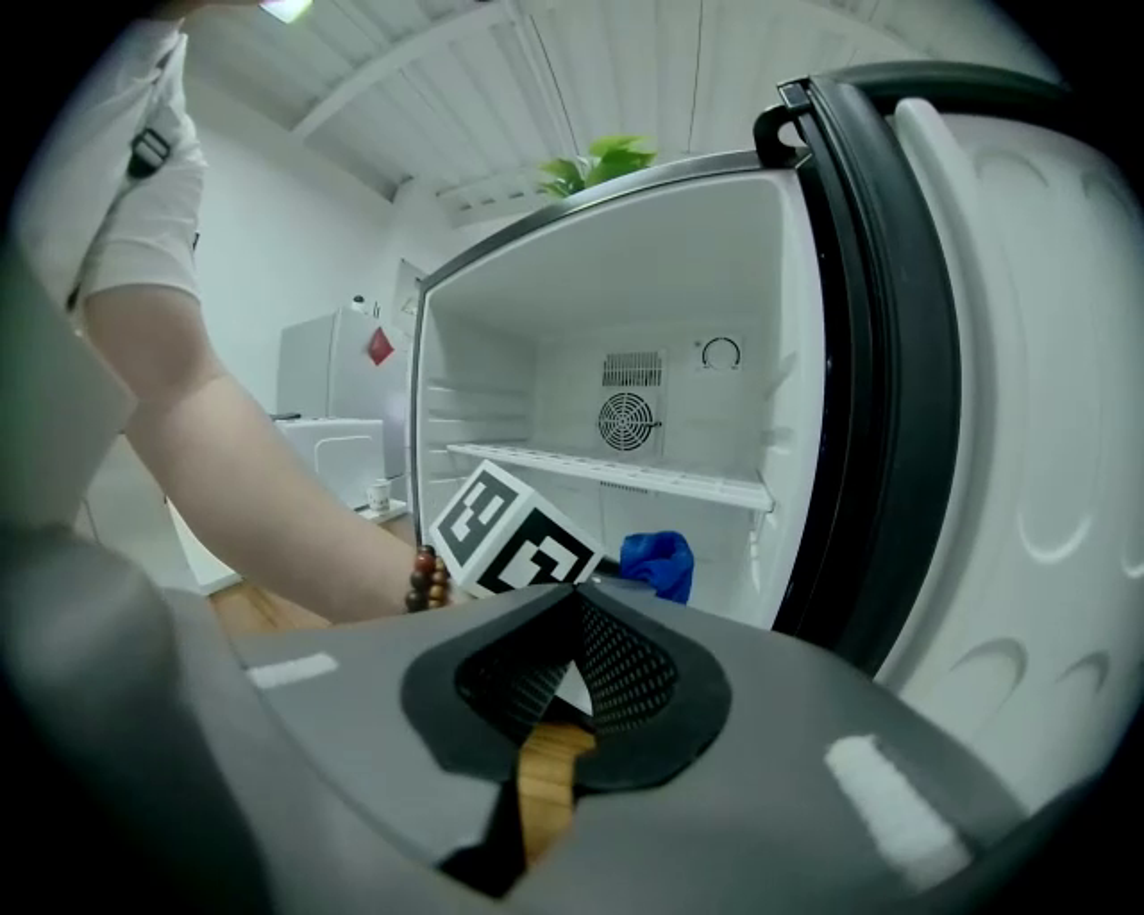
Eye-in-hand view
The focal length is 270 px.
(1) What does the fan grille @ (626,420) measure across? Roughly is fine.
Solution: 8 cm
